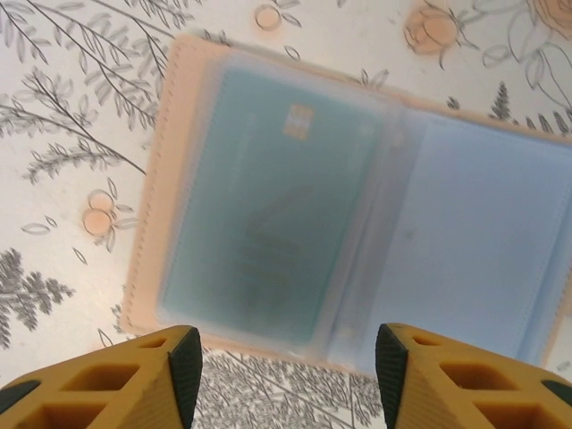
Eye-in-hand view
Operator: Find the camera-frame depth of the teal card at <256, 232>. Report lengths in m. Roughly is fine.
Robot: about 0.12 m
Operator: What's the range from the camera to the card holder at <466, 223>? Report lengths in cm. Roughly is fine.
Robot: about 13 cm
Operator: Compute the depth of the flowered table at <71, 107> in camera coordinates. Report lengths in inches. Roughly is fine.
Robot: about 5 in
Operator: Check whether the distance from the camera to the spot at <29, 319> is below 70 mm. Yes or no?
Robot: no
